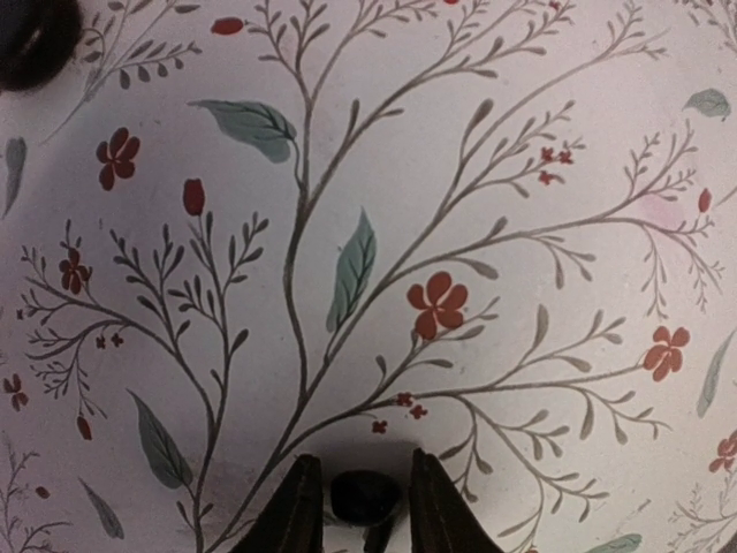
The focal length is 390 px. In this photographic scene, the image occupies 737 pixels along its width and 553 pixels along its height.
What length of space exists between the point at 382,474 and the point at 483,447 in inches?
1.08

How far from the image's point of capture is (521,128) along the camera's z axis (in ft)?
0.294

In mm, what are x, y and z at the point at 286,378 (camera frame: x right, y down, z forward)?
(-20, 27, 94)

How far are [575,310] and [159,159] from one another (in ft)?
0.381

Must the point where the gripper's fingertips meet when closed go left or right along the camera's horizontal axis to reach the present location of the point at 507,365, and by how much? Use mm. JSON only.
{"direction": "right", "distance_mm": 35}

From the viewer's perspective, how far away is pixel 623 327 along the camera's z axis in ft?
0.299

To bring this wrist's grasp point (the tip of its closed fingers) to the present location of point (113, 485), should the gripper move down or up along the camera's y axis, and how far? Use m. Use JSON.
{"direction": "down", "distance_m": 0.018}

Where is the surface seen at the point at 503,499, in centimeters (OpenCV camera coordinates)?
(3.9, 6.5, 9.4)

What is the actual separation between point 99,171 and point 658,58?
0.567 feet

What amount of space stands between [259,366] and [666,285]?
11.5 cm

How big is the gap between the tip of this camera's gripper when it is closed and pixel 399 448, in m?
0.010

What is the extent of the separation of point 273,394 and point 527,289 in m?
0.069

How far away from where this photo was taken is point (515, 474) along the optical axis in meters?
0.094

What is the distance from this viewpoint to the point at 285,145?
91 millimetres

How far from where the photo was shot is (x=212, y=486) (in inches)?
3.79

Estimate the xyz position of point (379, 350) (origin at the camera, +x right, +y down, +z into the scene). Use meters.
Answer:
(0.003, 0.019, 0.093)

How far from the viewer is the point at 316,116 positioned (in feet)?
0.298

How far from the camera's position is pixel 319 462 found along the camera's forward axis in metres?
0.094

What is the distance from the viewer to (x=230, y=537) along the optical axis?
0.318ft

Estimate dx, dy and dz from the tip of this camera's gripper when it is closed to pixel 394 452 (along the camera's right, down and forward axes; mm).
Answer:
(7, -5, 1)

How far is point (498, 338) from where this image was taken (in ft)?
0.303
